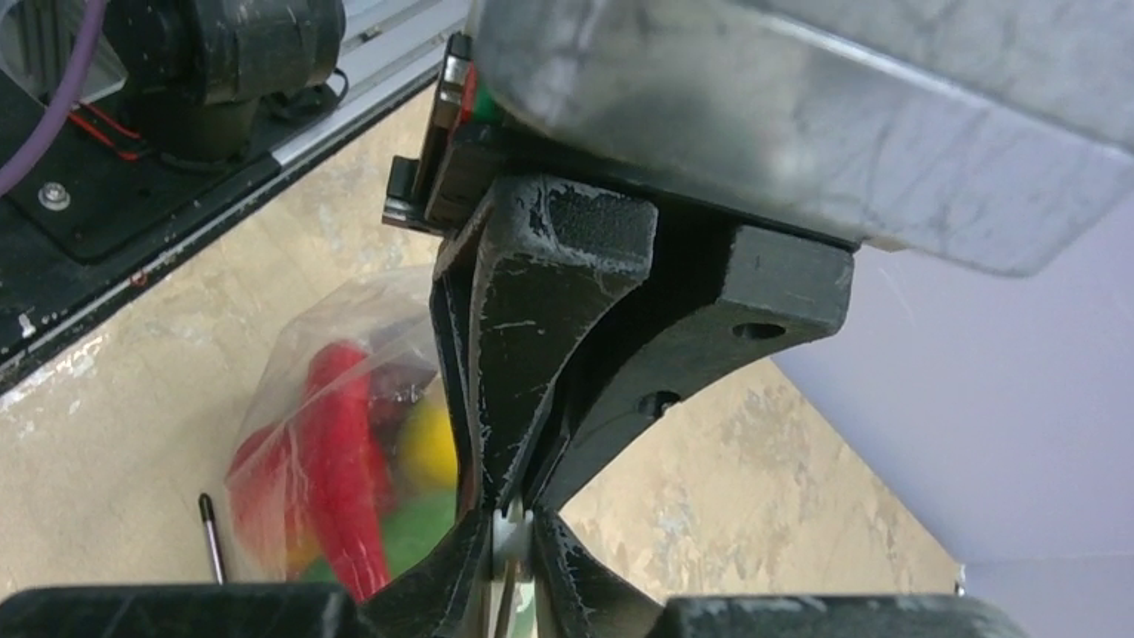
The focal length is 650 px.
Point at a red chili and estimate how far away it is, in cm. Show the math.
Location: (341, 455)
Opposite edges: (307, 477), (386, 467)
Span in pixels = √((386 − 307)² + (477 − 467)²) = 80 px
Real span ≈ 3.0 cm
Distance from the camera = focal length × real span ÷ span in pixels = 650 × 3.0 ÷ 80 = 24.4 cm
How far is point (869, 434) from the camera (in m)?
0.64
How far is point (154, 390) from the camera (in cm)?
32.8
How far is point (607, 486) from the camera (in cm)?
46.1
